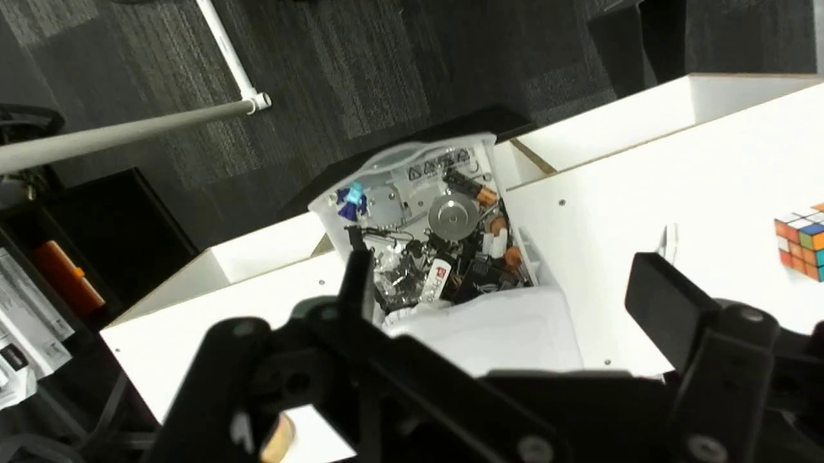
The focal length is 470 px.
**Question:** Can you tell how far the cube seen at 799,226 is from the camera?
**Answer:** 49.7 centimeters

**Question:** How far into the scene is the grey disc seen at 453,211, counting from the camera?
**Answer:** 41.0 centimeters

**Question:** How wide is the grey disc seen at 453,211 from the gripper's point of view?
**Answer:** 4.3 centimeters

